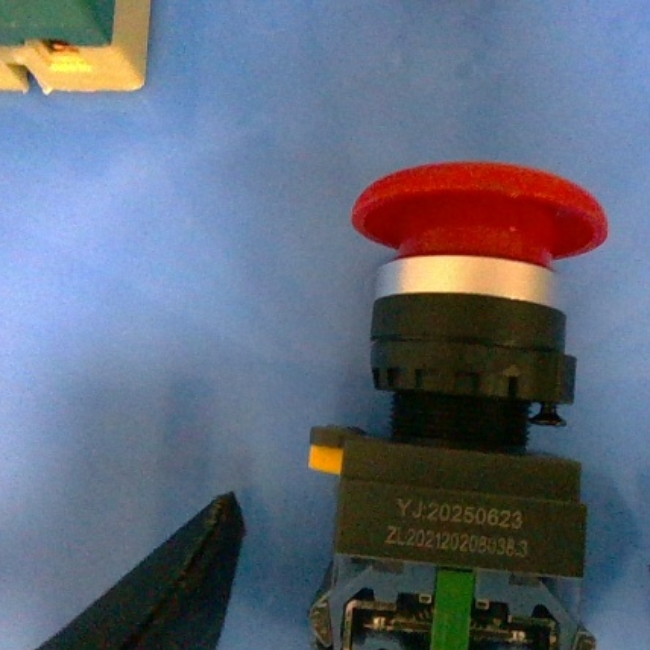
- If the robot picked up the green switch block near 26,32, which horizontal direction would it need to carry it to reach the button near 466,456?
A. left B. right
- B.
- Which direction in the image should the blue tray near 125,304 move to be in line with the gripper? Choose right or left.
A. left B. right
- B.
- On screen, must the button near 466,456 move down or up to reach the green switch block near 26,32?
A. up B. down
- A.
